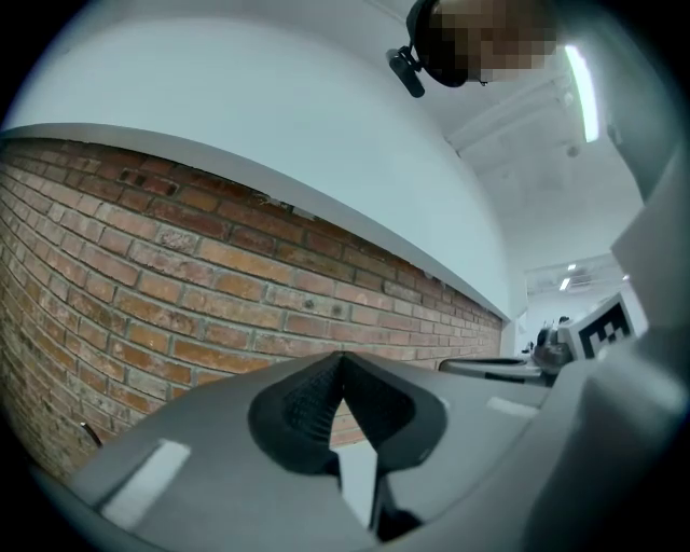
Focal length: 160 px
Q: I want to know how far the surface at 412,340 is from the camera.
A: Somewhere near 59.0 centimeters.
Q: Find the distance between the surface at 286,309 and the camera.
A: About 37.9 centimeters from the camera.
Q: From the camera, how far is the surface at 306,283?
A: I'd say 41.6 centimeters.
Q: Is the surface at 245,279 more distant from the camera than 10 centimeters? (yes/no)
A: yes
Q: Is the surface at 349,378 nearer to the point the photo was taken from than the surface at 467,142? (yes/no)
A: yes
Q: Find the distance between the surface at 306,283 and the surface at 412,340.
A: 47.1 centimeters
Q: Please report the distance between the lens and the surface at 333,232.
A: That's 48.1 centimeters.
